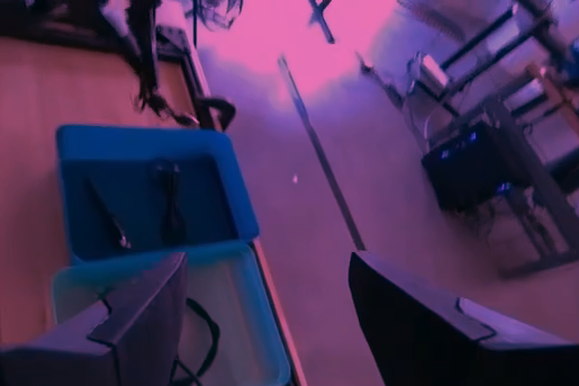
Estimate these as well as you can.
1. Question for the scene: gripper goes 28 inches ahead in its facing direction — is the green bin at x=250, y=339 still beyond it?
no
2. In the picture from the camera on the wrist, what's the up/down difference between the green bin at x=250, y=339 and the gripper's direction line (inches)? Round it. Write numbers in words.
down: twelve inches
